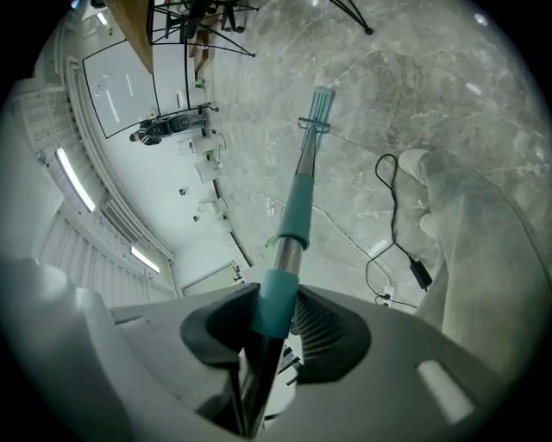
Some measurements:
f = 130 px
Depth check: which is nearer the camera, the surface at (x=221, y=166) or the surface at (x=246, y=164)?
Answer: surface at (x=246, y=164)
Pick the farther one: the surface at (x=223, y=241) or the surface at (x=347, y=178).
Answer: surface at (x=223, y=241)
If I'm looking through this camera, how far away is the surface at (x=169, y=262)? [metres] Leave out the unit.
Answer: 3.86
